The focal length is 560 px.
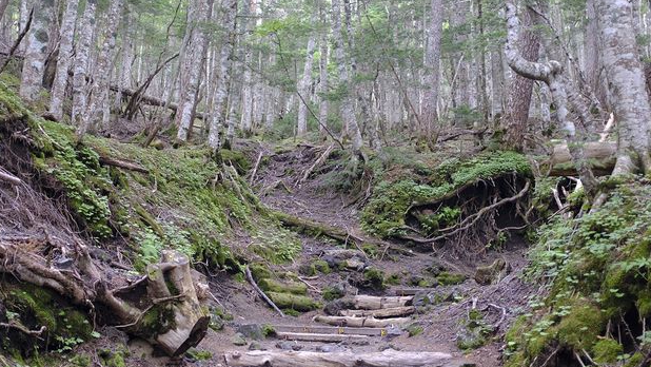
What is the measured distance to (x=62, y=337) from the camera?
518 cm

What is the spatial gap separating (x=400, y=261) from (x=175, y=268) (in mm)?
8249

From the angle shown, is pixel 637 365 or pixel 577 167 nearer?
pixel 637 365

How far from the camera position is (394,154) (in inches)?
633

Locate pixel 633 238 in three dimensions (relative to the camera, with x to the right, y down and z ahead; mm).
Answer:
(2504, 452, 4726)

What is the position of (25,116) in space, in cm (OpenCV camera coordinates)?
(-402, -90, 736)

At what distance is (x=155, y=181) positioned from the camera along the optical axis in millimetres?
10889

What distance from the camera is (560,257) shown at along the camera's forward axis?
593 cm

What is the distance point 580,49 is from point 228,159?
42.2 m

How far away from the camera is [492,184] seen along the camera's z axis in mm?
14384

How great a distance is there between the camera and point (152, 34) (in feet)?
97.7

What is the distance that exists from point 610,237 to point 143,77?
4501 centimetres

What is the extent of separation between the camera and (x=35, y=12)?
10461 mm

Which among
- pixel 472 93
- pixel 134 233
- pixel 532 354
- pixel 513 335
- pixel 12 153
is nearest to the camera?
pixel 532 354

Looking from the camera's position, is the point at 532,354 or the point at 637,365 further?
the point at 532,354

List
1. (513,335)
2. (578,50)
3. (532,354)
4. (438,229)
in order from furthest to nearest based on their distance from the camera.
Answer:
(578,50)
(438,229)
(513,335)
(532,354)

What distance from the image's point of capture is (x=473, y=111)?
63.4 feet

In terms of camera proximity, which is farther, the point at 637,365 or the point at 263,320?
the point at 263,320

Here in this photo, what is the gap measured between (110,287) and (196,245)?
12.4 feet

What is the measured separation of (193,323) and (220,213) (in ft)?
20.9

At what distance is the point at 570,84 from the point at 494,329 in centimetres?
354

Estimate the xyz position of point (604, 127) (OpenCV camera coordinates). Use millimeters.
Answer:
(5573, -1127, 11626)

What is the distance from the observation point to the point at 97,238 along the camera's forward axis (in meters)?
7.50
